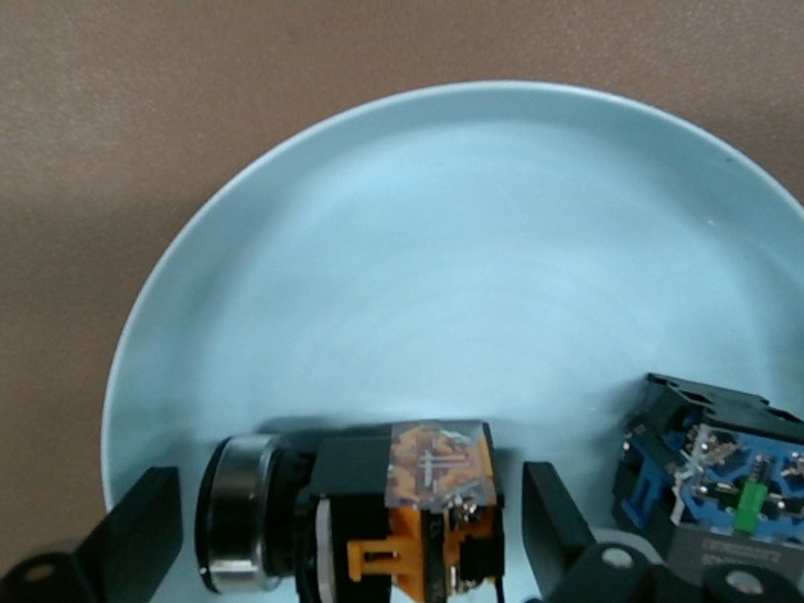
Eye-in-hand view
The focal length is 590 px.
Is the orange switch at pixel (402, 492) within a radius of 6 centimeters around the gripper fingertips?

yes

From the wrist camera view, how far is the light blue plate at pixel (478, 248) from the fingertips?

Right now, the light blue plate at pixel (478, 248) is 0.074 meters from the gripper tips.

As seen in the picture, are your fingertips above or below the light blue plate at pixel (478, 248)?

In the picture, the fingertips are below the light blue plate at pixel (478, 248).

